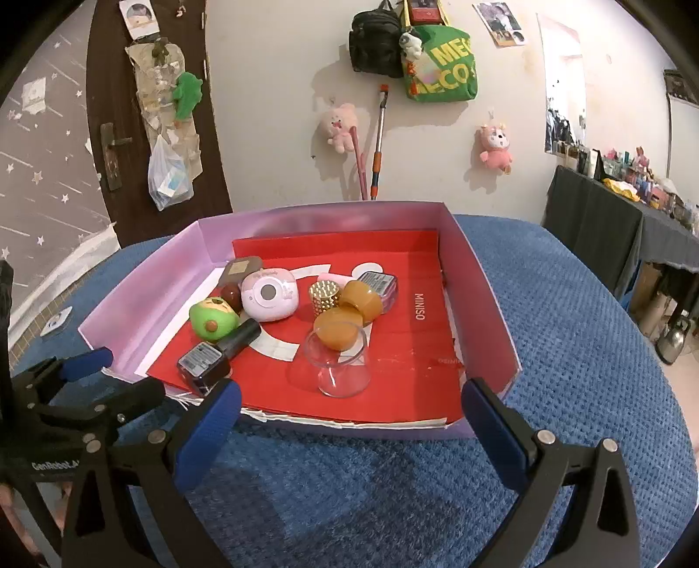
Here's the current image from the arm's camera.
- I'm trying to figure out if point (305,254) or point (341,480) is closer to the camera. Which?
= point (341,480)
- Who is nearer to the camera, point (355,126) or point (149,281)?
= point (149,281)
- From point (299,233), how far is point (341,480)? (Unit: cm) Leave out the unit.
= 25.8
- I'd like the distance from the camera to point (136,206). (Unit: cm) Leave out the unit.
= 70.2
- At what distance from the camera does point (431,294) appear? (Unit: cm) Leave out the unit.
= 23.8
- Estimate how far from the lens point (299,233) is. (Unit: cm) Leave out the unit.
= 30.3
